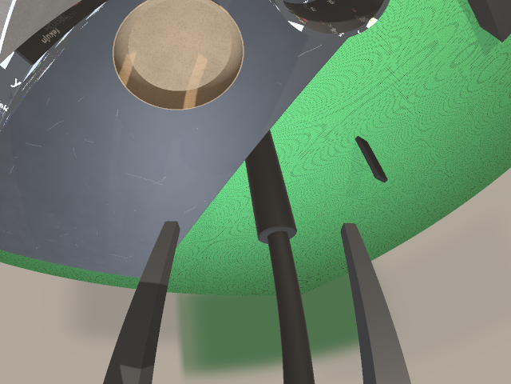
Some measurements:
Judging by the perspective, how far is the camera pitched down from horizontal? 35 deg
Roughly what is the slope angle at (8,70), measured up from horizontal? 0 deg
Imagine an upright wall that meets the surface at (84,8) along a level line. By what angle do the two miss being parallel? 0 deg
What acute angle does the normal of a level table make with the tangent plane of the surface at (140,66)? 90 deg
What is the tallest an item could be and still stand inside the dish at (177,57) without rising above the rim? 24 mm
